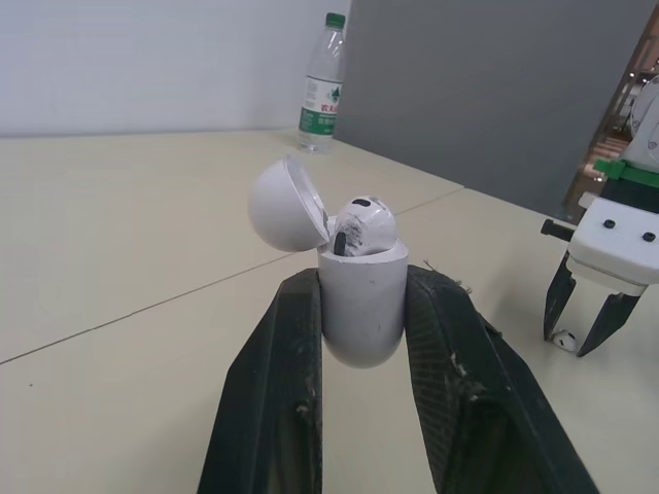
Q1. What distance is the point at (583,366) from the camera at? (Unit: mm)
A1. 292 mm.

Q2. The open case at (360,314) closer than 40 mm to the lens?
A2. No.

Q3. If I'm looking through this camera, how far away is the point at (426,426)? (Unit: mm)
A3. 75 mm.

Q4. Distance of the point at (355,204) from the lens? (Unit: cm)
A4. 8.7 cm.

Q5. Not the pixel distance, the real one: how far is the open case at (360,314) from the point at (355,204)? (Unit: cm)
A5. 2.3 cm.

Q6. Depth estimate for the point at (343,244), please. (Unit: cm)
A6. 8.4 cm.

